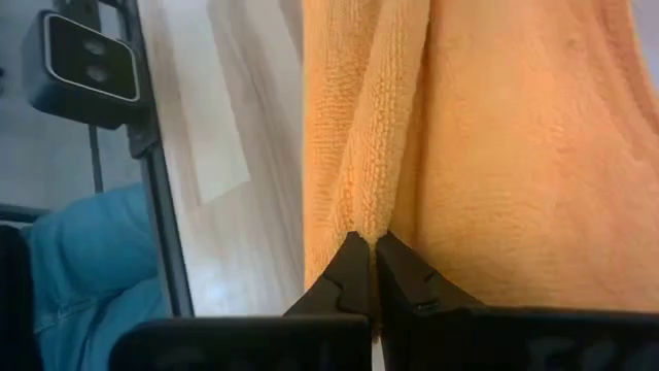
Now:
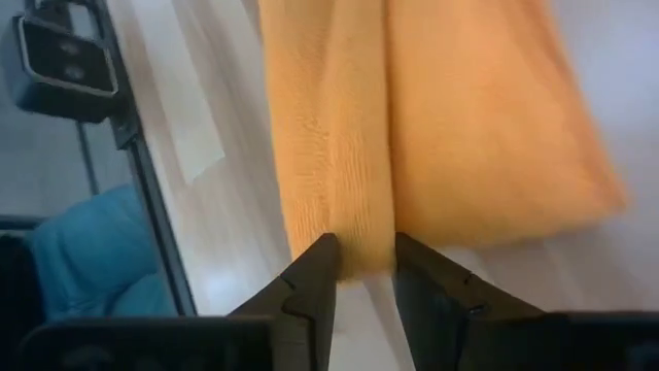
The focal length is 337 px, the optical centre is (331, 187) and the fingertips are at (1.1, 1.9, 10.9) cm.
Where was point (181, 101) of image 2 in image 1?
[207, 115]
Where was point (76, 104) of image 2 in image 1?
[93, 108]
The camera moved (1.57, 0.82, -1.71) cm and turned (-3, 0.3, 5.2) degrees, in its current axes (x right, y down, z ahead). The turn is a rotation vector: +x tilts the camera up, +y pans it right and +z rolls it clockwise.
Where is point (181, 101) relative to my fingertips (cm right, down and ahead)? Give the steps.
Match in image 1: (207, 115)
Lens distortion: small
With the camera's turn undone = (207, 115) rotated by (3, -0.3, -5.2) degrees = (197, 108)
Parallax in x = 197 - 181 = 16 px
Pixels from centre = 197 - 331 = -134 px
Depth = (focal length * move right - pixels from centre * move ahead) / parallax = (337 * 1.57 - (-134) * (-1.71)) / 16 = (529.09 - 229.14) / 16 = 299.95 / 16 = 18.7 cm
Right of the camera = (x - centre x) * depth / focal length = (181 - 331) * 18.7 / 337 = -8.3 cm
Down from the camera = (y - centre y) * depth / focal length = (101 - 187) * 18.7 / 337 = -4.8 cm
From the fingertips = (right, down, depth) - fingertips = (-8.3, -4.8, 18.7) - (1.1, 1.9, 10.9) = (-9.4, -6.7, 7.8) cm
Between the fingers? no
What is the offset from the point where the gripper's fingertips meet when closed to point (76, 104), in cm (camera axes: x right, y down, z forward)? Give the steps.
Match in image 1: (93, 108)
Lens distortion: small
With the camera's turn undone = (93, 108) rotated by (3, -0.3, -5.2) degrees = (80, 111)
Parallax in y = 111 - 104 = 7 px, too small to triangulate
Depth ~ 19.4 cm
Right of the camera ~ -14.9 cm
Down from the camera ~ -4.8 cm
From the fingertips = (right, down, depth) - fingertips = (-14.9, -4.8, 19.4) - (1.1, 1.9, 10.9) = (-16.0, -6.7, 8.5) cm
Between the fingers? no
